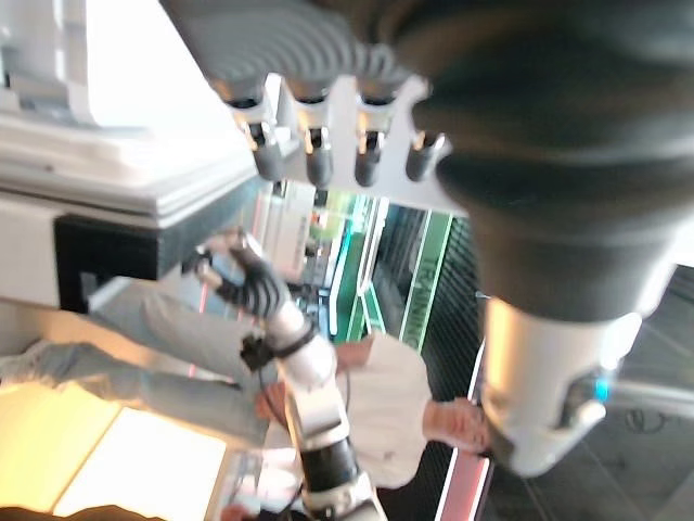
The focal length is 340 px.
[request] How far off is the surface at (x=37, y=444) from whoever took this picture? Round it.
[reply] Around 127 centimeters
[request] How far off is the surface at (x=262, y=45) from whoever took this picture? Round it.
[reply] Around 8 centimeters
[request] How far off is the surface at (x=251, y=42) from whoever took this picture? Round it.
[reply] Around 8 centimeters
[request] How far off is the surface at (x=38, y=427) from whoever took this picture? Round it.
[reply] Around 127 centimeters
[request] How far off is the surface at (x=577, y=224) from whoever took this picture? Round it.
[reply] Around 6 centimeters
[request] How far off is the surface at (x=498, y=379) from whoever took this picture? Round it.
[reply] Around 11 centimeters
